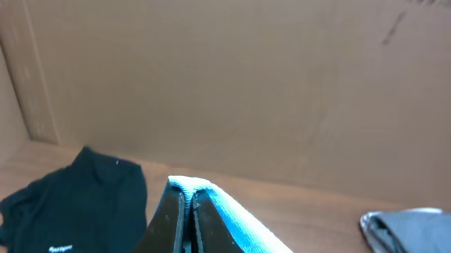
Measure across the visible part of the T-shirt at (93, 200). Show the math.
True size ≈ 37.5 cm
Edge pixels: (2, 200), (146, 200)
Size in the image = 146 - 2 = 144 px
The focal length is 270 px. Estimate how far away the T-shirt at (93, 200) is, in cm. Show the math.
Distance = focal length · true size / size in the image = 270 · 37.5 / 144 = 70.3 cm
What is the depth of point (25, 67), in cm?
74.9
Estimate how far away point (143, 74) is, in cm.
72.6
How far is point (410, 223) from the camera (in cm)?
72.7
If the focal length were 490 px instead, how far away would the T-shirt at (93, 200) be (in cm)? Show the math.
Distance = focal length · true size / size in the image = 490 · 37.5 / 144 = 127.6 cm
